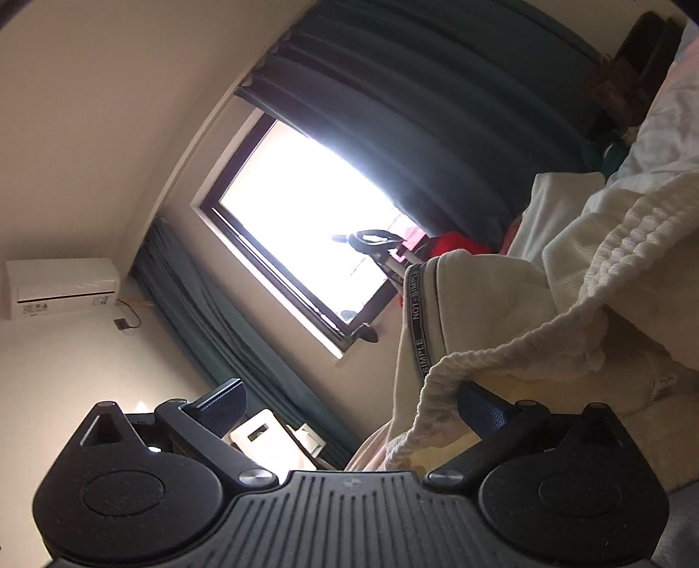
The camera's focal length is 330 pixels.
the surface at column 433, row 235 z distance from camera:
139.9 centimetres
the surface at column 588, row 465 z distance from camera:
5.4 centimetres
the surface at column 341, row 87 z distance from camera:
146.5 centimetres
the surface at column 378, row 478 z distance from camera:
6.2 centimetres
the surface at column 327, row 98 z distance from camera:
150.2 centimetres
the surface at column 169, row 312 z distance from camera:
200.6 centimetres
